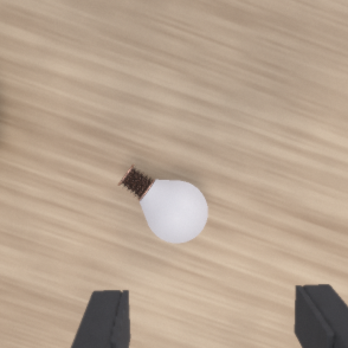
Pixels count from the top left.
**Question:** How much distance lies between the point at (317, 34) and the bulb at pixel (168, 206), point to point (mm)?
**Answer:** 116 millimeters

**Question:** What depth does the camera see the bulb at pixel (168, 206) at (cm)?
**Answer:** 22.7 centimeters

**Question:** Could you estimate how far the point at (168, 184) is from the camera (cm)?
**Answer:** 23.4 centimeters

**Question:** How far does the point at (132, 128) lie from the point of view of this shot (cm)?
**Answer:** 25.1 centimeters

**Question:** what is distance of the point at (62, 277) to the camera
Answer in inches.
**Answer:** 10.4 inches

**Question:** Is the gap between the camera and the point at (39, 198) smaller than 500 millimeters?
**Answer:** Yes

